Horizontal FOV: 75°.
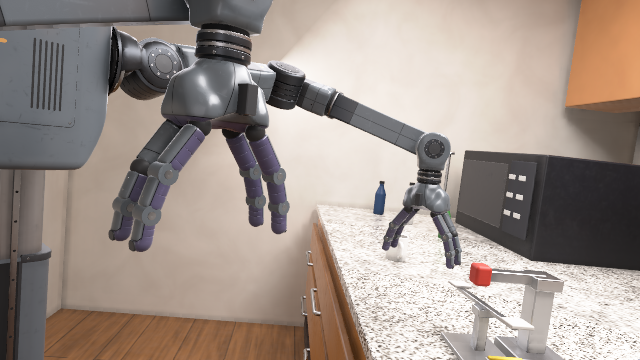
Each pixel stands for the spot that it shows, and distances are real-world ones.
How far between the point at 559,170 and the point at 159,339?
7.960 ft

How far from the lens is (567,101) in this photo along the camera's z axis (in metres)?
2.83

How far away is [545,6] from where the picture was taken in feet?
9.46

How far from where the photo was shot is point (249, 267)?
115.04 inches

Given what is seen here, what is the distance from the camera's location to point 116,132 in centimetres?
277.7

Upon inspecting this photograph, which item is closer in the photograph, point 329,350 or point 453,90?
point 329,350

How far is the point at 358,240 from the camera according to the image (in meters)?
1.90

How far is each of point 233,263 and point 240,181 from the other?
1.906 feet

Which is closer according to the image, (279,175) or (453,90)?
(279,175)

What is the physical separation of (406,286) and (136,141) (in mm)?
2191

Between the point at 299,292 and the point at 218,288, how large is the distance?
0.57 metres

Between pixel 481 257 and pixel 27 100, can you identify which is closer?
pixel 27 100

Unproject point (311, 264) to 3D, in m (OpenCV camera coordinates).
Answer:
(-0.043, 0.428, 2.101)

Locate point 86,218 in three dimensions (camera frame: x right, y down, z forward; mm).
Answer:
(-1586, 261, 2818)

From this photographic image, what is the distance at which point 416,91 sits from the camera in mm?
2880

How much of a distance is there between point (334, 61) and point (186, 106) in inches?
100.14

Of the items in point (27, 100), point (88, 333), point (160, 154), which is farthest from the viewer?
point (88, 333)

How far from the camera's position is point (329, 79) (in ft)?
9.30

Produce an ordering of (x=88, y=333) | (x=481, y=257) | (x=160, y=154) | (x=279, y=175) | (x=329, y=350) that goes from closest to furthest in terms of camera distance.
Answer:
(x=160, y=154) < (x=279, y=175) < (x=329, y=350) < (x=481, y=257) < (x=88, y=333)

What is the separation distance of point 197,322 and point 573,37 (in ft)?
10.82

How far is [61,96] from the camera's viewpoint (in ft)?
2.26

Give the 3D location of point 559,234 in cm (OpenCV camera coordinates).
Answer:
(106.8, 24.3, 185.0)

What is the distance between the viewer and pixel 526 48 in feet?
9.52
